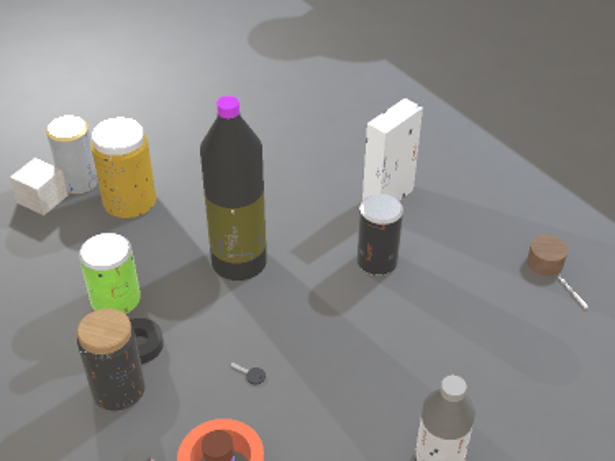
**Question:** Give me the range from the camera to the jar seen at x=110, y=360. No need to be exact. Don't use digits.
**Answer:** One hundred seventeen centimetres

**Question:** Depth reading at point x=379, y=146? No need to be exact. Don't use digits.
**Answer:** One hundred forty-three centimetres

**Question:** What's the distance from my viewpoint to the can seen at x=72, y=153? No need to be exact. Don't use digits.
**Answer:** One hundred fifty centimetres

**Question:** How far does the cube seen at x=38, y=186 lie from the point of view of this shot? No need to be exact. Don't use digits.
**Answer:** One hundred forty-nine centimetres

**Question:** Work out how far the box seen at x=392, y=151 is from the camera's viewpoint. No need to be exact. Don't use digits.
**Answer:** One hundred forty-five centimetres

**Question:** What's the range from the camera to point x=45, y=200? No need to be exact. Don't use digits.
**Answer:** One hundred fifty-one centimetres

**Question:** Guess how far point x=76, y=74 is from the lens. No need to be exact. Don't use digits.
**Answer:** One hundred eighty-one centimetres

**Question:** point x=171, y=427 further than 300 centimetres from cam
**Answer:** Nope

